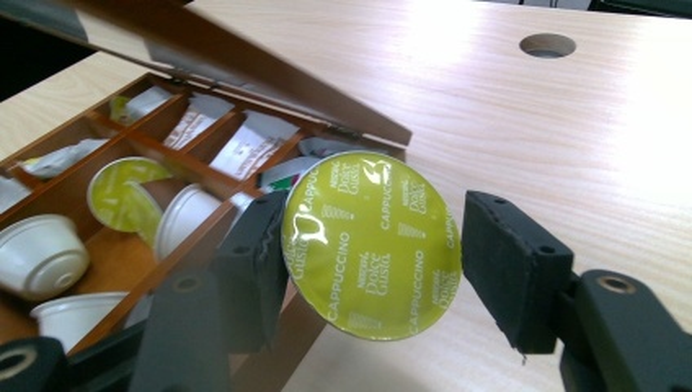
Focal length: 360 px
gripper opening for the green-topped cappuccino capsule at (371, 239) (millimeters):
48
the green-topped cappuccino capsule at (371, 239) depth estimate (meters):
0.09
